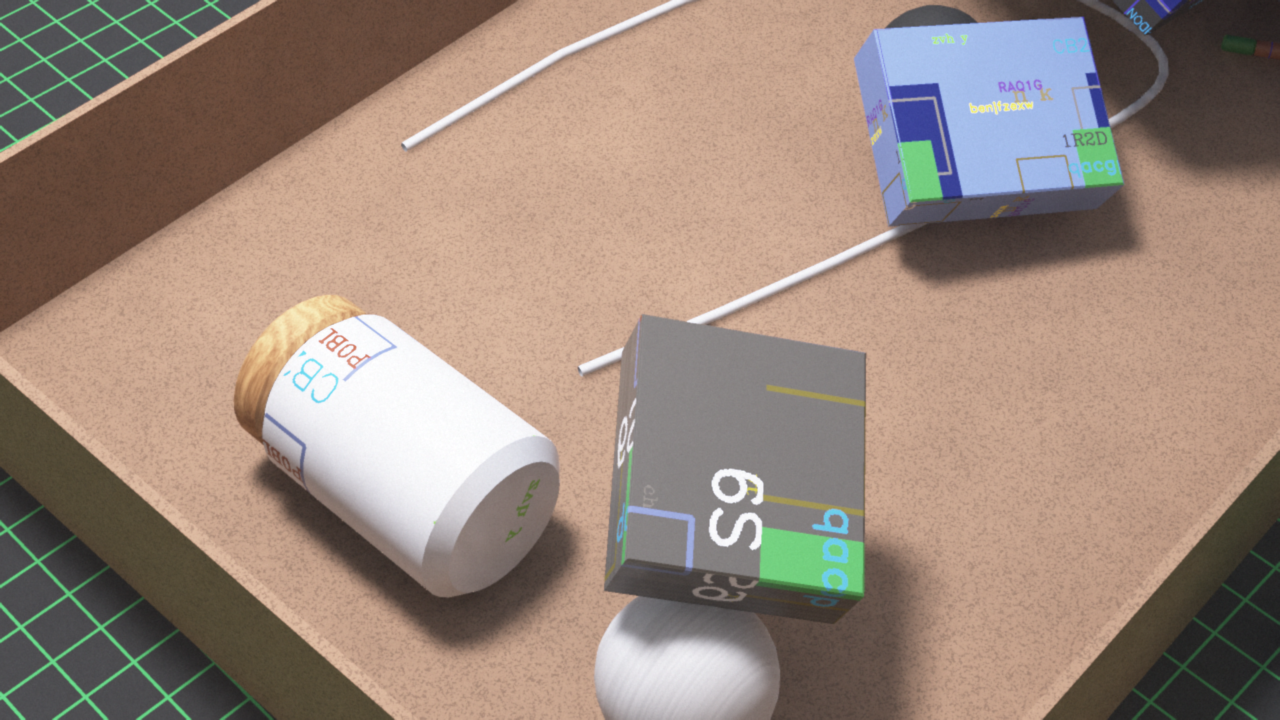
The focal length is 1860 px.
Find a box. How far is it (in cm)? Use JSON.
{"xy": [986, 120], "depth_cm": 70.2}
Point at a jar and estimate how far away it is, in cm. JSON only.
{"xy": [398, 444], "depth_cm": 58.7}
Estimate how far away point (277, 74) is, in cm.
73.7
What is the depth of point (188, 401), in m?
0.675
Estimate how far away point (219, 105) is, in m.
0.721
